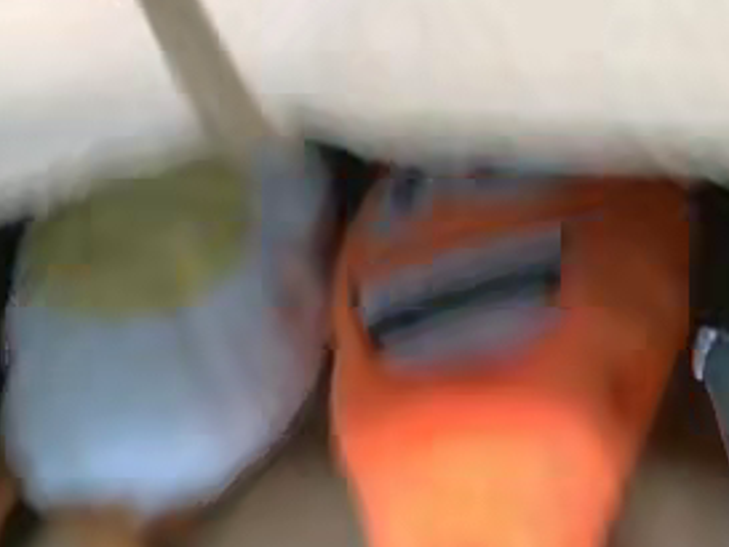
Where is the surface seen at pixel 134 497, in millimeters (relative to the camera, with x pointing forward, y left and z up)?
(164, 36, -36)

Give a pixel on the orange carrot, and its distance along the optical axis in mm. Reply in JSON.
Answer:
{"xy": [500, 382], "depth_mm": 148}

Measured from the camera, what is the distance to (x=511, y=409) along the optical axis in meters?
0.146

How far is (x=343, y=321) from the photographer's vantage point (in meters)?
0.156

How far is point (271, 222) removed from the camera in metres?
0.175

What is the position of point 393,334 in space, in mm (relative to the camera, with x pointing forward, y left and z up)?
(155, -4, -9)

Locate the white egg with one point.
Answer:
(169, 345)

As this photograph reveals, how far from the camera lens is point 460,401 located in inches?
5.82

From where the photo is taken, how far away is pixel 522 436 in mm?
144

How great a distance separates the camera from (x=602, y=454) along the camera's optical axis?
0.145 meters

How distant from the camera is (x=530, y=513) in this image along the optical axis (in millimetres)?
140

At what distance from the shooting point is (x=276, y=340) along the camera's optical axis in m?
0.173
